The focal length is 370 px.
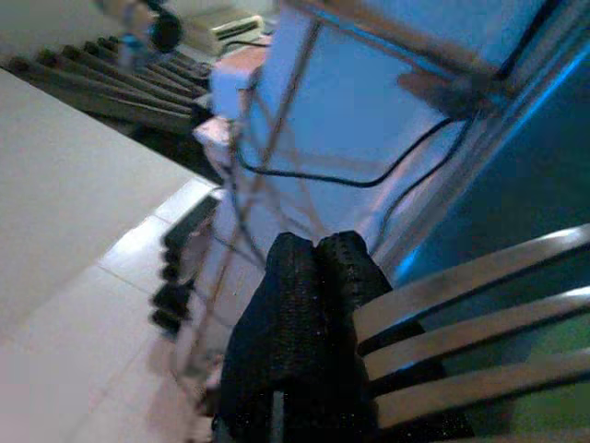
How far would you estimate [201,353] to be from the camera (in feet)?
2.753

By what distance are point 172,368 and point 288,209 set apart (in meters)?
0.601

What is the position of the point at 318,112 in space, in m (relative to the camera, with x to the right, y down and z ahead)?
(0.029, -0.121, 0.433)

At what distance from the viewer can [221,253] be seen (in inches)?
23.63

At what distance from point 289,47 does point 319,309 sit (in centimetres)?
37.1

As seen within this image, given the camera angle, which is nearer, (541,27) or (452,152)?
(541,27)

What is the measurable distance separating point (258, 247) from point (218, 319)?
0.255m

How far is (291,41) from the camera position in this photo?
0.378 metres

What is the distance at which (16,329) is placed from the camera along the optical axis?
2.754 feet

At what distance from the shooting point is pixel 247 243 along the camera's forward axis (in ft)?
1.885

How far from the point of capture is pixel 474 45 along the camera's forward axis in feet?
1.109

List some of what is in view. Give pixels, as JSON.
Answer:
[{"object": "metal utensil", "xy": [479, 327]}]

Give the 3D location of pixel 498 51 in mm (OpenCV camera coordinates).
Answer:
(186, -148, 328)

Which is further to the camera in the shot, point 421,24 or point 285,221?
point 285,221

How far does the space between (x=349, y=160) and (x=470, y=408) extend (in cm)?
40.8

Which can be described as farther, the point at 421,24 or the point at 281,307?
the point at 421,24

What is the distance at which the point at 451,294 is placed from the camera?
0.204 feet

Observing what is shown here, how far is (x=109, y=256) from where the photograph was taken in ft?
3.400
